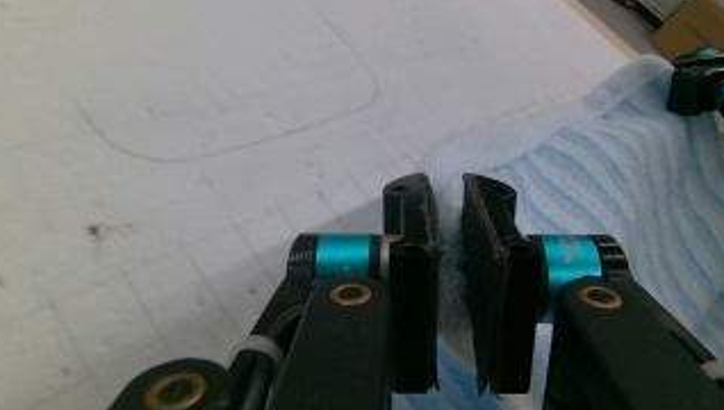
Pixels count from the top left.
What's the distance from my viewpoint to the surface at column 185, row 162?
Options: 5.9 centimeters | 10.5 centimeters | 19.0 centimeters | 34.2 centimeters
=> 19.0 centimeters
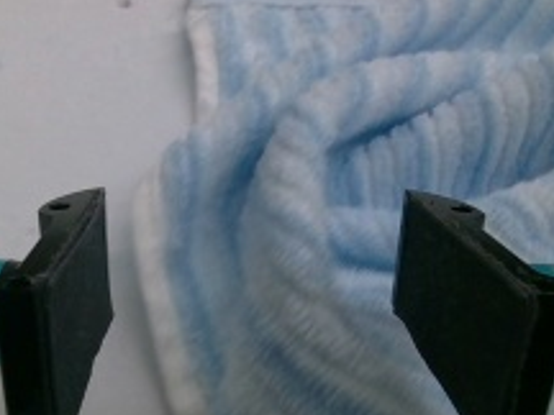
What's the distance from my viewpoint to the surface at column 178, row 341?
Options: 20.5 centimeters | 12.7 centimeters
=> 12.7 centimeters
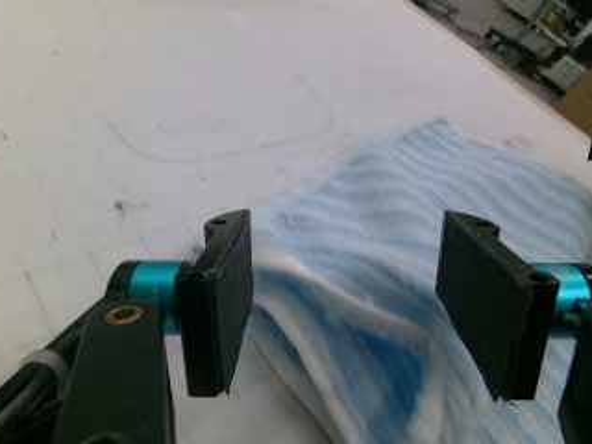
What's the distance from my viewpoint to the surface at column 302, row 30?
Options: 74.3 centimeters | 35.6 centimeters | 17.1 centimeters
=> 35.6 centimeters
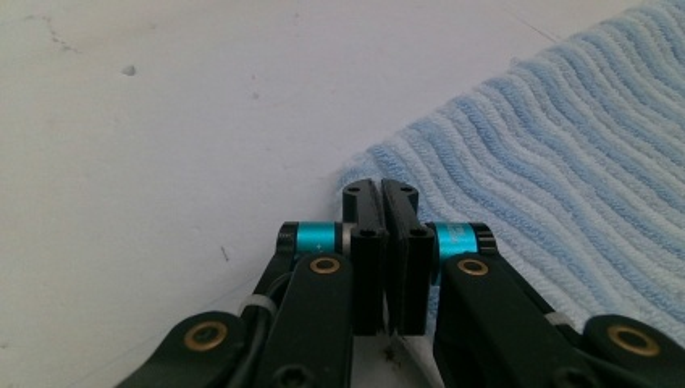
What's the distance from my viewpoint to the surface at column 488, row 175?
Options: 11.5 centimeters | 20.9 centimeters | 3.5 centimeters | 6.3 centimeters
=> 11.5 centimeters
